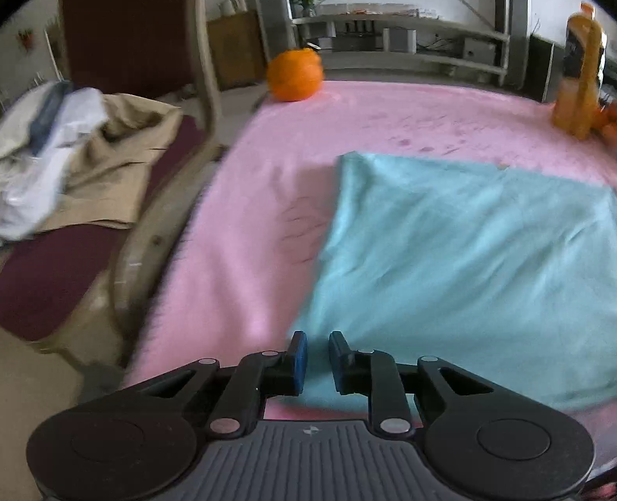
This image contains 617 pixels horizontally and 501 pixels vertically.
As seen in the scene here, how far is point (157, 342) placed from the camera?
18.1cm

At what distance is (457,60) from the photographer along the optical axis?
1635mm

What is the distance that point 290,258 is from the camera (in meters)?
0.221

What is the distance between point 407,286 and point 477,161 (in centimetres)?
21.4

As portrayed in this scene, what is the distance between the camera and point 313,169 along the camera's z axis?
0.999 ft

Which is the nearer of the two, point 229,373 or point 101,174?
point 229,373

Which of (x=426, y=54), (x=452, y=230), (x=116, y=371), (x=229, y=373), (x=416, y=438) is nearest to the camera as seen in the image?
(x=416, y=438)

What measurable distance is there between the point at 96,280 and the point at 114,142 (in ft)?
0.671

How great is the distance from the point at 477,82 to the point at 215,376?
263.4 cm

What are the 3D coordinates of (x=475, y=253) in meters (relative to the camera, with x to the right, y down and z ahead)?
(0.128, 0.000, 0.199)

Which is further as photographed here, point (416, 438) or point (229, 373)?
point (229, 373)

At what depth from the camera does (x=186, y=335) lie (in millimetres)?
183

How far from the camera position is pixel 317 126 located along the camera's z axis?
1.258ft

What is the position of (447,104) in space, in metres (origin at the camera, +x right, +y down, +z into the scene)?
(0.240, -0.262, 0.427)

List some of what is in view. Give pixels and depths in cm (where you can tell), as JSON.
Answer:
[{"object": "light blue cloth", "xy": [458, 254], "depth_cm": 20.0}, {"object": "pink table cover", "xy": [263, 215], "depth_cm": 26.1}, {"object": "orange bottle", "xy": [581, 70]}, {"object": "chair", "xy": [74, 260], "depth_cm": 19.9}]

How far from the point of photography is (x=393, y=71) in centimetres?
195.4

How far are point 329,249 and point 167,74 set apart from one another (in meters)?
0.424

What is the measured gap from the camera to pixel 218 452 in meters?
0.048
